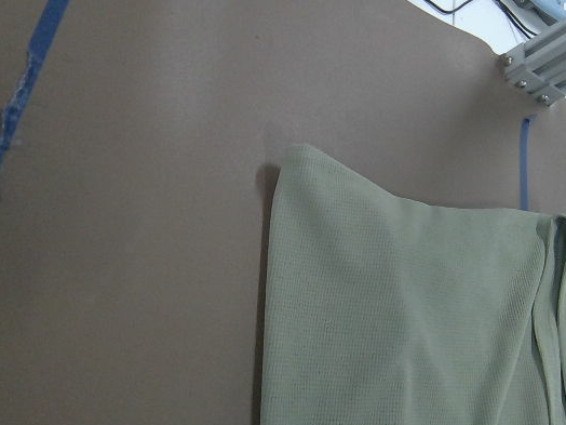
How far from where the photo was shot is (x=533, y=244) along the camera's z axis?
0.431m

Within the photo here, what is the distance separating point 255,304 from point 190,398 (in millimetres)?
64

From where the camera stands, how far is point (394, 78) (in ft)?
1.359

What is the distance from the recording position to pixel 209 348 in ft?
0.907

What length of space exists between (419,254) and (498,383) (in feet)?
0.367

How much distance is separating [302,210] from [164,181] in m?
0.090

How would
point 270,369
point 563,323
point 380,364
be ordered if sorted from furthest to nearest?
point 563,323
point 380,364
point 270,369

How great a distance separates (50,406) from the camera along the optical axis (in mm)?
234

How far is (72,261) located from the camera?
0.257 metres

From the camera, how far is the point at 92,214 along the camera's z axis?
269 millimetres

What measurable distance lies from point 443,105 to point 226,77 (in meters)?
0.201

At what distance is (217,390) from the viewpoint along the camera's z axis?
10.71 inches

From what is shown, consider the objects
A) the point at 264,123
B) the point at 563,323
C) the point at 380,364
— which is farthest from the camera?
the point at 563,323

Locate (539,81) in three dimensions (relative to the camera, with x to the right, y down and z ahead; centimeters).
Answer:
(24.3, -12.4, 47.4)

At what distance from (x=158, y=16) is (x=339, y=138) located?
0.146m

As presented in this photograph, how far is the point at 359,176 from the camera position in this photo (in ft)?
1.168

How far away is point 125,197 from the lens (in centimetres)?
28.0

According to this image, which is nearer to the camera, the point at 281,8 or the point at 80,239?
the point at 80,239

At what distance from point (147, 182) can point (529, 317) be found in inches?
12.56

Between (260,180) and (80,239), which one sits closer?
(80,239)

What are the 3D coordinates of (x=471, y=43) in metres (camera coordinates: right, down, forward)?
(0.179, -0.160, 0.477)

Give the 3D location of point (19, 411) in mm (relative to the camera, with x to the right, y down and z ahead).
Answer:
(-120, 90, 227)

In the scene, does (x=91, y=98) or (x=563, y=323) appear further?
(x=563, y=323)
